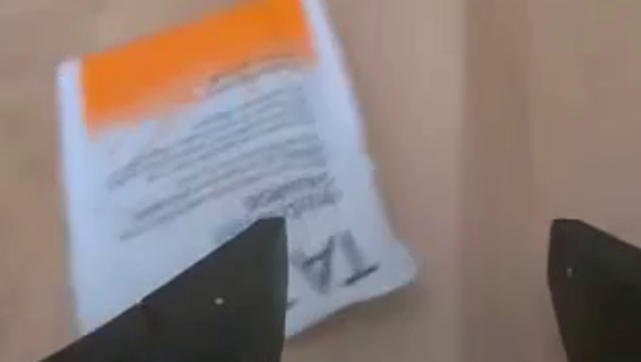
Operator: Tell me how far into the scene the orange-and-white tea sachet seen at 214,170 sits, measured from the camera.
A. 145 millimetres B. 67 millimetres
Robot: A
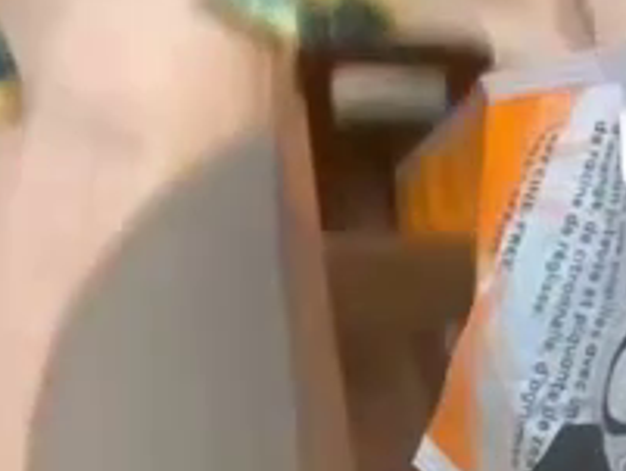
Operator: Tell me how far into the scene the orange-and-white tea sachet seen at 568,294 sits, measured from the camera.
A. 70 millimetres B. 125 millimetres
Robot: B
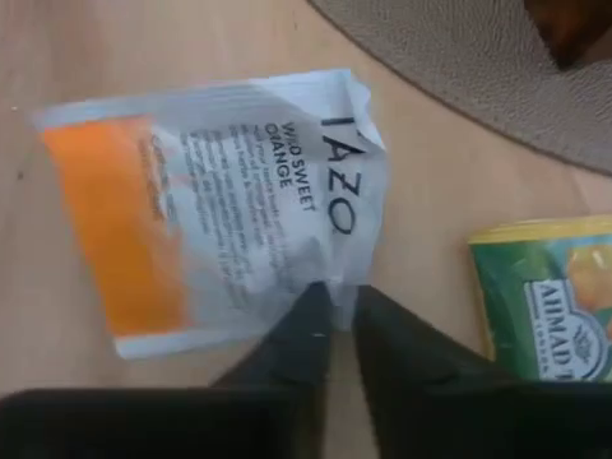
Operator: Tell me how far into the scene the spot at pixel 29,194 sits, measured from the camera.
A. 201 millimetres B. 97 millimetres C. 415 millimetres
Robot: B
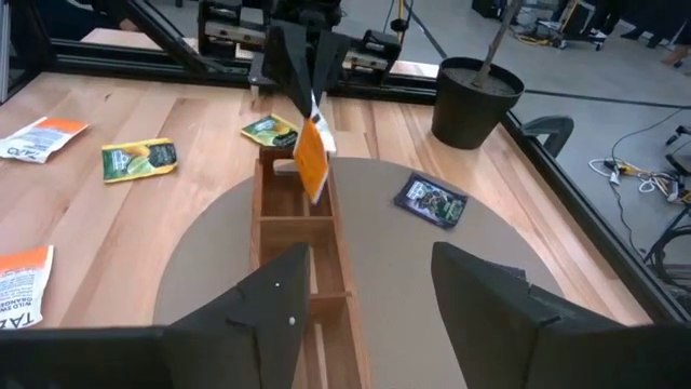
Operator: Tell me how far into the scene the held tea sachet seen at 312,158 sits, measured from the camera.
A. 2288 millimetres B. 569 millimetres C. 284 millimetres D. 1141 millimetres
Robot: C
